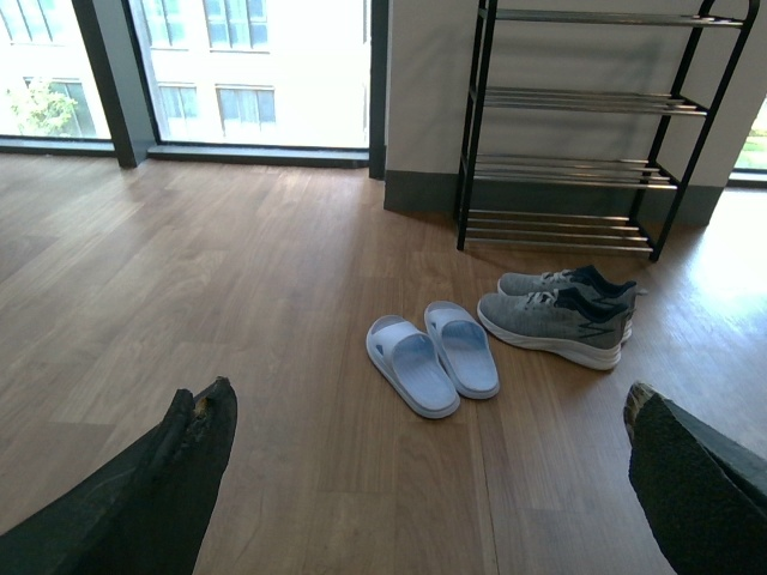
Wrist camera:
<question>What's the overall length of the grey knit sneaker near x=557, y=322?</question>
<answer>It's about 0.252 m long.</answer>
<question>Set the gripper width for the grey knit sneaker near x=557, y=322: how wide is it?</question>
<answer>Around 0.110 m, I'd say.</answer>
<question>Which one's nearer, the rack near x=621, y=232 or the grey knit sneaker near x=557, y=322?</question>
<answer>I'd say the grey knit sneaker.</answer>
